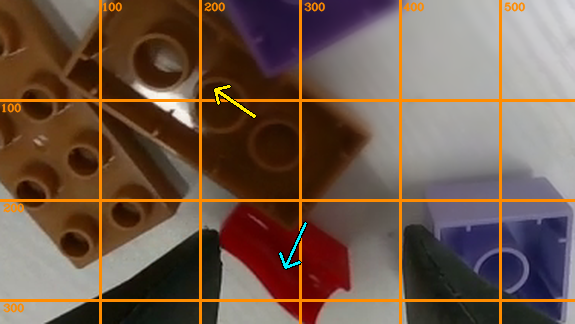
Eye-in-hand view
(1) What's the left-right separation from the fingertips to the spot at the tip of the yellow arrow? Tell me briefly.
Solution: Maybe 0.8 inches left.
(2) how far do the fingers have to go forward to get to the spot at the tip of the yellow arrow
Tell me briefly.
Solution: About 0.7 inches.
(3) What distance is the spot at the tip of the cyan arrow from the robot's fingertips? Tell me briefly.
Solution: Looks like 0.4 inches.
